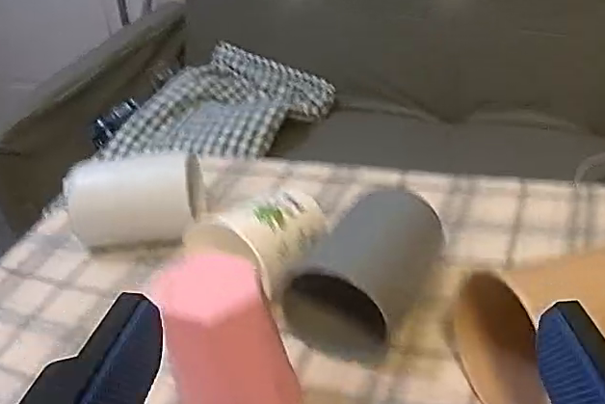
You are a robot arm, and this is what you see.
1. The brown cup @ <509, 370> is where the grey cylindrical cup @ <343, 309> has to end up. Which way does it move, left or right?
right
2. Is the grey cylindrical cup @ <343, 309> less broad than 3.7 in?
Yes.
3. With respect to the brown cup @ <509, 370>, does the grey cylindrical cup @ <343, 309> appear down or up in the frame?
up
